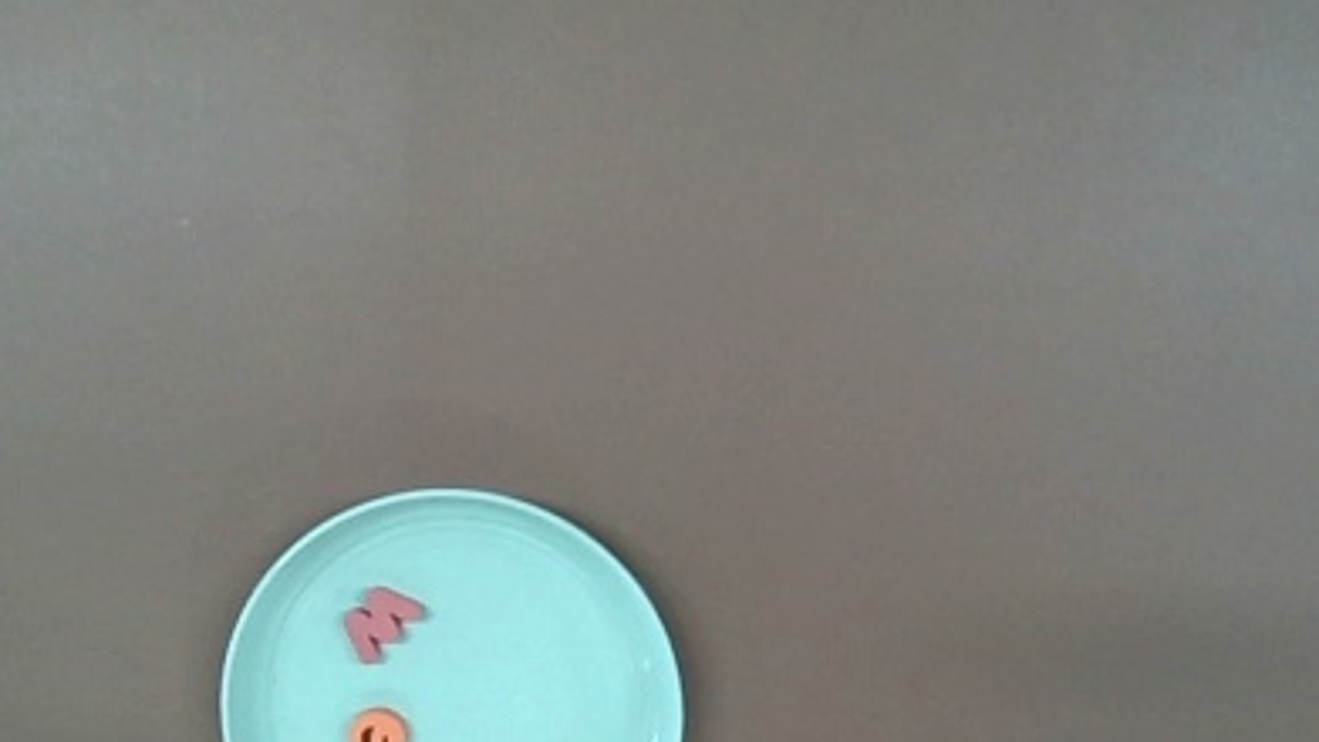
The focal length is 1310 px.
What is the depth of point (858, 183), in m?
0.542
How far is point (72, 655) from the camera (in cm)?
58.8
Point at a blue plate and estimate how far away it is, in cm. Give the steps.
Location: (531, 662)
Opposite edges: (220, 709), (683, 709)
Apparent span = 683 - 220 = 463 px
True span ≈ 19.9 cm
Distance = focal length × true span / apparent span = 1310 × 19.9 / 463 = 56.3 cm
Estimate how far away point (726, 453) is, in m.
0.563
